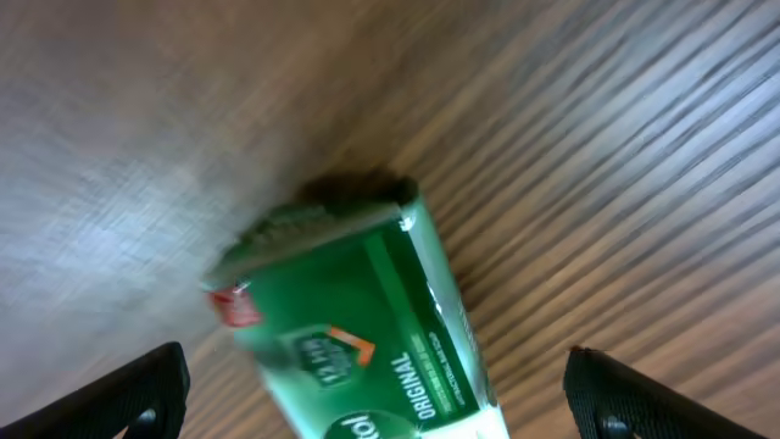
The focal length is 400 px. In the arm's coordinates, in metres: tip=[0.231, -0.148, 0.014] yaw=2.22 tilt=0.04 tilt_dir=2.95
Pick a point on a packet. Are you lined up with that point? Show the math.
Packet: pixel (355, 329)
Where the gripper would land: (385, 360)
Error right in the image ~ -0.007 m
Error up in the image ~ 0.009 m
Image right, in the arm's axes = (cos(yaw), sin(yaw)) = (cos(2.22), sin(2.22)) = (-0.605, 0.797)
Image up, in the arm's axes = (-sin(yaw), cos(yaw)) = (-0.797, -0.605)
Move = error right * image right + error up * image up = -0.007 * (-0.605, 0.797) + 0.009 * (-0.797, -0.605) = (-0.003, -0.011) m
Goal = tip + move = (0.231, -0.148) + (-0.003, -0.011) = (0.228, -0.159) m
Length of the move = sqrt((-0.003)**2 + (-0.011)**2) = 0.011 m
Lined up (within 0.02 m)? 0.011 < 0.02, so yes
